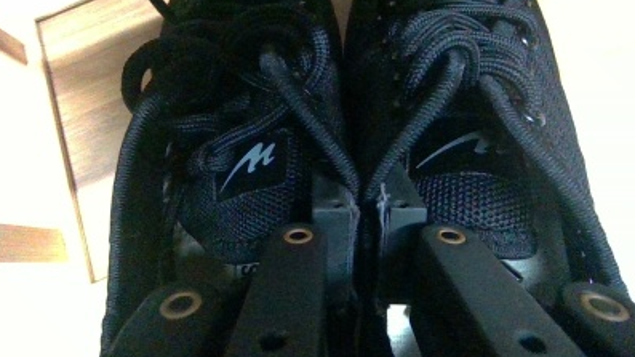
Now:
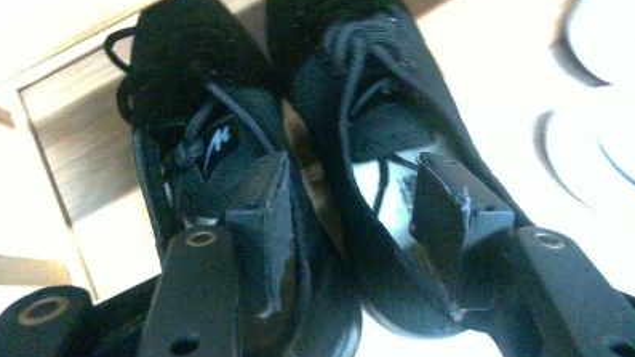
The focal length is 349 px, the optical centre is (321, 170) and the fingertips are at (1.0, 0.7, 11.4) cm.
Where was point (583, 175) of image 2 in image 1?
out of view
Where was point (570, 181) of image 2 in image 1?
out of view
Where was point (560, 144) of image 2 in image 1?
out of view
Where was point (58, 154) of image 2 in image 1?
[71, 103]
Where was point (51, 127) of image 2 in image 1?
[68, 69]
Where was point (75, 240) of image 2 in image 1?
[77, 209]
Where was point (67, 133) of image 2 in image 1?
[85, 80]
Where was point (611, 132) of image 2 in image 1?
out of view
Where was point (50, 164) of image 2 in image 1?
[61, 113]
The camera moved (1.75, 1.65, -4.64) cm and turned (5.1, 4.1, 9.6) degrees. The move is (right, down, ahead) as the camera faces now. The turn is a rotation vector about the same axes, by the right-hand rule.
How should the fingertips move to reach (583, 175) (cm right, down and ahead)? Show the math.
Match in image 1: out of view, so can't triangulate
Depth by eye ~ 20.5 cm
Right of the camera = (x - centre x) * depth / focal length = (583 - 321) * 20.5 / 349 = 15.4 cm
Down from the camera = (y - centre y) * depth / focal length = (175 - 170) * 20.5 / 349 = 0.3 cm
From the fingertips = (right, down, depth) - fingertips = (15.4, 0.3, 20.5) - (1.0, 0.7, 11.4) = (14.4, -0.4, 9.1) cm
If I closed now, would that point be between the fingertips? no
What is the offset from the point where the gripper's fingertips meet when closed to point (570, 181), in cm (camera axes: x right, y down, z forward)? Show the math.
Match in image 1: out of view, so can't triangulate
Depth by eye ~ 21.5 cm
Right of the camera ~ 15.5 cm
Down from the camera ~ 0.7 cm
From the fingertips = (right, down, depth) - fingertips = (15.5, 0.7, 21.5) - (1.0, 0.7, 11.4) = (14.5, 0.0, 10.1) cm
If I closed now, would that point be between the fingertips? no
